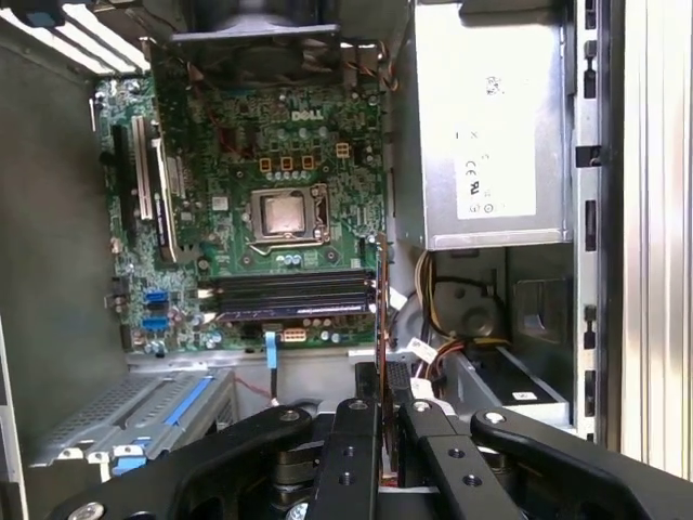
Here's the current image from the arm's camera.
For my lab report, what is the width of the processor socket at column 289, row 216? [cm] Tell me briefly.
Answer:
Somewhere near 6.6 cm.
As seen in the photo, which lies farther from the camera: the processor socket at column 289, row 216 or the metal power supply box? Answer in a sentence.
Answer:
The processor socket lies farther out.
